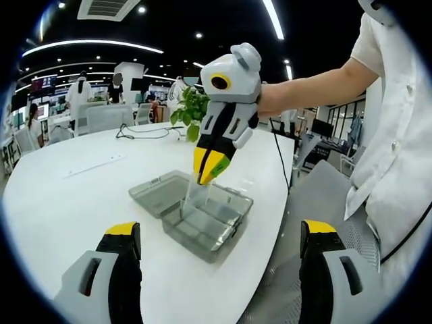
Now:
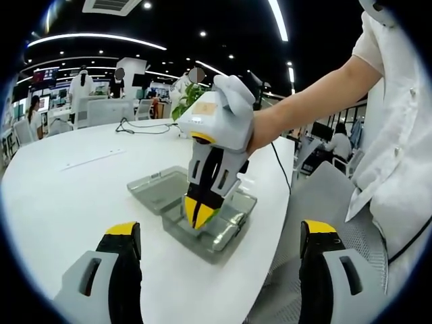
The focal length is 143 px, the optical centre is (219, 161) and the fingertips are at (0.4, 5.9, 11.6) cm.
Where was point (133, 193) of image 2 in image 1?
[135, 198]
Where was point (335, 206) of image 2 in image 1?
[333, 206]
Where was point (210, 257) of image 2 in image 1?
[208, 257]
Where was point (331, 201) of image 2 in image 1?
[328, 200]
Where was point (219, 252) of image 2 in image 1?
[216, 252]
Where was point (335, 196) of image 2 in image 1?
[331, 195]
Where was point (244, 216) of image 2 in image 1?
[240, 217]
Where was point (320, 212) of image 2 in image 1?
[317, 211]
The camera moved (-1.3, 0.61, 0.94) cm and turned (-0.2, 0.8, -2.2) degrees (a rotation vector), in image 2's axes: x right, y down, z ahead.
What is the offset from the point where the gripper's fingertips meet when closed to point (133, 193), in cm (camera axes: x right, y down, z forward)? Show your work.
Match in image 1: (135, 198)
Lens distortion: too large to triangulate
Depth ≈ 24.3 cm
Right of the camera ≈ -17.0 cm
Down from the camera ≈ 6.4 cm
From the fingertips = (right, down, depth) - fingertips = (-17.0, 6.4, 24.3) - (0.4, 5.9, 11.6) = (-17.4, 0.5, 12.7) cm
Between the fingers? no
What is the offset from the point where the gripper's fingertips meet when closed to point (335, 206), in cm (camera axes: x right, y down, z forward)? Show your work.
Match in image 1: (333, 206)
Lens distortion: too large to triangulate
Depth ≈ 20.1 cm
Right of the camera ≈ 23.2 cm
Down from the camera ≈ 9.1 cm
From the fingertips = (right, down, depth) - fingertips = (23.2, 9.1, 20.1) - (0.4, 5.9, 11.6) = (22.8, 3.2, 8.5) cm
Between the fingers? no
